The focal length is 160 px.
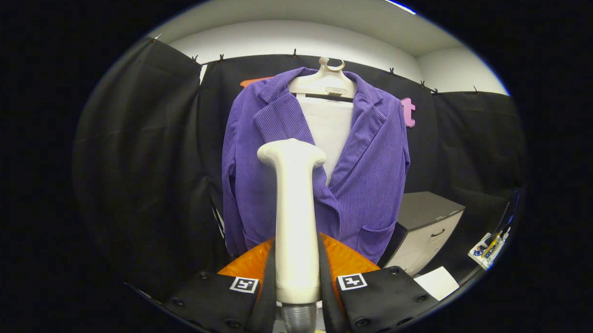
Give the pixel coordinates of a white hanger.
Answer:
(327, 82)

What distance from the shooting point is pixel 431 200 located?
2.010 ft

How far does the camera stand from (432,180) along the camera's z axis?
121.2 cm

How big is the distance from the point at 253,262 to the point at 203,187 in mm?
1196

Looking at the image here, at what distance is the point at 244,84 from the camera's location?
41.60 inches

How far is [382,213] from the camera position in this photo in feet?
1.119

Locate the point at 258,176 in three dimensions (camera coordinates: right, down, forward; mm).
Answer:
(-80, 24, 326)

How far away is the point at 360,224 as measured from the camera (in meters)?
0.333

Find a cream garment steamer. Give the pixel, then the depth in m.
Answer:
(293,211), 0.120 m

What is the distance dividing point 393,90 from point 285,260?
1.678 meters

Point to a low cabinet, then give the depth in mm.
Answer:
(427,225), 386 mm

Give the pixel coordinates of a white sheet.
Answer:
[437,282]

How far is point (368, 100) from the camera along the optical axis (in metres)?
0.335

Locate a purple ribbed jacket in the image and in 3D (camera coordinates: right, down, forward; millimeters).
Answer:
(367, 172), at (161, 16, 335)

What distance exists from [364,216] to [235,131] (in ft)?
1.230

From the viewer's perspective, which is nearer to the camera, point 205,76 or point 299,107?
point 299,107

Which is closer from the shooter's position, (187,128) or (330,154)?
(330,154)

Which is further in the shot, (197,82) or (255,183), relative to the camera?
(197,82)

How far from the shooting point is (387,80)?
44.29 inches

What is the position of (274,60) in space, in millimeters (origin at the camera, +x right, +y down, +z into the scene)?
(-198, -1058, 1063)

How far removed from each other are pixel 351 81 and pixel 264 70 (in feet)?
3.405

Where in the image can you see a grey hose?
(298, 322)

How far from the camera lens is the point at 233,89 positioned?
3.456 feet
